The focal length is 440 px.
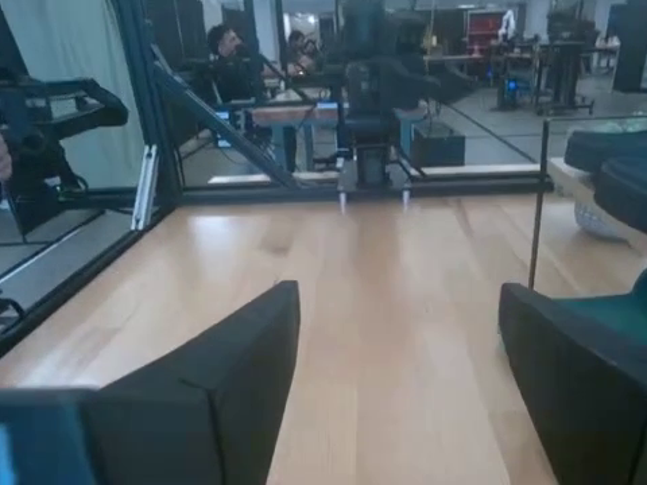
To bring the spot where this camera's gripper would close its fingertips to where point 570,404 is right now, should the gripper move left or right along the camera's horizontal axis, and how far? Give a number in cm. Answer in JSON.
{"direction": "right", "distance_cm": 2.4}

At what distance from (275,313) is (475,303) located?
0.388 metres

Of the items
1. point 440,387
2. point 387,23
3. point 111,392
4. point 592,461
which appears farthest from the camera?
point 387,23

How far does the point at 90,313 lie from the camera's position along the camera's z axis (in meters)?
0.494

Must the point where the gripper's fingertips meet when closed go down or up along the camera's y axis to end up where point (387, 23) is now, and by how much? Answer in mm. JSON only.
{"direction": "up", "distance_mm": 306}

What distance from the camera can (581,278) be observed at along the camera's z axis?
17.97 inches

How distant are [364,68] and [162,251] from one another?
0.369m

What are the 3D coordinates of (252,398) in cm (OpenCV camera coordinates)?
(-1.2, 2.6, 7.6)

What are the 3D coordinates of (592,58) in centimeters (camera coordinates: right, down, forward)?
(202.1, -138.6, 312.9)

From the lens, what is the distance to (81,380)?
389mm

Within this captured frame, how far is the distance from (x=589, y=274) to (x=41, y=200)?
84.6cm

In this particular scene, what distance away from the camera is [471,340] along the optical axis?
0.385 m

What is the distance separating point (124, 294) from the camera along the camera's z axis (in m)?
0.528

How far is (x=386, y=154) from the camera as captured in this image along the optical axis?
0.723 m

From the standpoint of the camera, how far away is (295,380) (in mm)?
362

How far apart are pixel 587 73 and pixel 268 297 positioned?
3888mm

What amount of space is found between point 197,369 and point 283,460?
258 mm

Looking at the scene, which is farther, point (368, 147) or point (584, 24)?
point (584, 24)

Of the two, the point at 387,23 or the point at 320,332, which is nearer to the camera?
the point at 320,332

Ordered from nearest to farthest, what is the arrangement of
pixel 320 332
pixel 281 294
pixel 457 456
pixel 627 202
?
pixel 281 294, pixel 627 202, pixel 457 456, pixel 320 332

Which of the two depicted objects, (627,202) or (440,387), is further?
(440,387)

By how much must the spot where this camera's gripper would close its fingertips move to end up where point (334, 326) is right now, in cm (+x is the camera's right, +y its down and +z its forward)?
(-0.8, 6.2, 31.7)

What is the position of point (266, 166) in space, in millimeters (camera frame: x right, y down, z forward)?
(-95, -130, 760)

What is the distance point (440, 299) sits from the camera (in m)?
0.451

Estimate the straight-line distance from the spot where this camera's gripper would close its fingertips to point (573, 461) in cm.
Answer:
4.7

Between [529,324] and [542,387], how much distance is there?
13mm

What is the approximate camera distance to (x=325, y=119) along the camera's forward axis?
138.5cm
